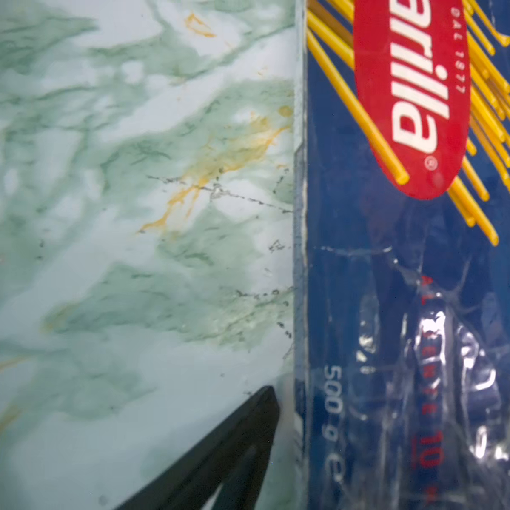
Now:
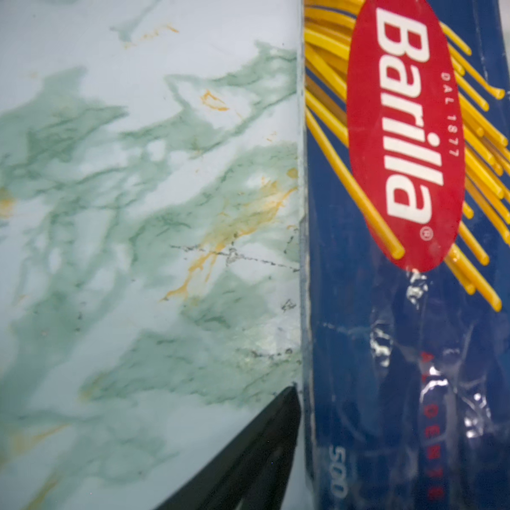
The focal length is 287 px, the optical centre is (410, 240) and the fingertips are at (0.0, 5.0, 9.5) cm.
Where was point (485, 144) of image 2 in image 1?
[489, 87]
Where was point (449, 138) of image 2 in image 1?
[456, 74]
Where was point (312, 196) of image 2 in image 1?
[312, 120]
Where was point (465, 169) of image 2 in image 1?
[471, 107]
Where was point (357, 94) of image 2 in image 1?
[365, 16]
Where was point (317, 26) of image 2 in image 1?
out of view
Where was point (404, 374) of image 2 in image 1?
[403, 295]
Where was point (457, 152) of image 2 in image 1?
[463, 89]
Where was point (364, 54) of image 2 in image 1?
out of view
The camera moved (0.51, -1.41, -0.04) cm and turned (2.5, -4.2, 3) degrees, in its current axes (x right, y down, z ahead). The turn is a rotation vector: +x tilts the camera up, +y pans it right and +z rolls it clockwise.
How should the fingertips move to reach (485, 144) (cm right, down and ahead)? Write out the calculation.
Same point in image 1: (489, 87)
Lens distortion: small
With the camera's turn undone = (489, 87) rotated by (-2.5, 4.2, -3) degrees = (502, 95)
Parallax in y = 95 − 144 = -49 px
Pixels from centre = 95 − 240 = -145 px
Depth = (focal length × move down − pixels from centre × move ahead) / parallax = (287 × (-1.41) − (-145) × (-0.04)) / (-49) = (-404.67 − 5.8) / (-49) = -410.47 / (-49) = 8.4 cm
Right of the camera ≈ 2.2 cm
Down from the camera ≈ -2.6 cm
From the fingertips = (right, down, depth) − fingertips = (2.2, -2.6, 8.4) − (0.0, 5.0, 9.5) = (2.2, -7.6, -1.1) cm
Between the fingers? no
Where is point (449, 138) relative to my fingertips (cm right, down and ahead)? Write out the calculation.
Same point in image 1: (456, 74)
Lens distortion: small
With the camera's turn undone = (456, 74) rotated by (-2.5, 4.2, -3) degrees = (468, 86)
Parallax in y = 86 − 138 = -52 px
Pixels from centre = 86 − 240 = -154 px
Depth = (focal length × move down − pixels from centre × move ahead) / parallax = (287 × (-1.41) − (-154) × (-0.04)) / (-52) = (-404.67 − 6.16) / (-52) = -410.83 / (-52) = 7.9 cm
Right of the camera ≈ 1.1 cm
Down from the camera ≈ -2.6 cm
From the fingertips = (right, down, depth) − fingertips = (1.1, -2.6, 7.9) − (0.0, 5.0, 9.5) = (1.1, -7.6, -1.6) cm
Between the fingers? no
